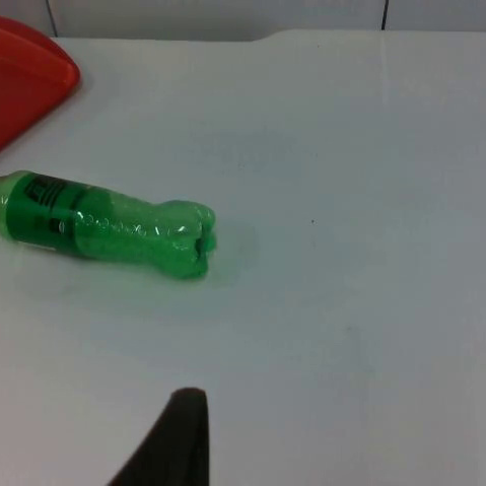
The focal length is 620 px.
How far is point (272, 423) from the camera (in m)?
0.409
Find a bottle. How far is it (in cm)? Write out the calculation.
Location: (72, 217)
Edges: (66, 252), (81, 184)
Size in pixels = sqrt((81 - 66)**2 + (252 - 184)**2) = 70 px
Real size ~ 5.5 cm
Depth = focal length * real size / size in pixels = 620 * 5.5 / 70 = 48.7 cm
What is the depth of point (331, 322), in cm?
46.0
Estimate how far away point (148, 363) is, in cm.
44.3
